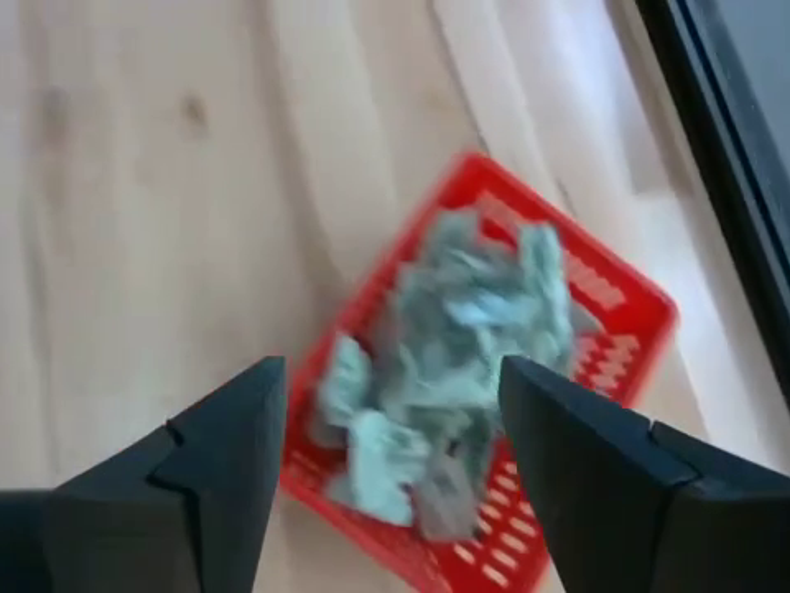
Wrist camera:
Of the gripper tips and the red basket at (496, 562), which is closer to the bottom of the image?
the red basket at (496, 562)

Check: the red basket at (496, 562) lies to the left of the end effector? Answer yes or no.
no

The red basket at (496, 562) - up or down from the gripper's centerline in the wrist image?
down

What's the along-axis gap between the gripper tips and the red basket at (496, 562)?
6.0 cm

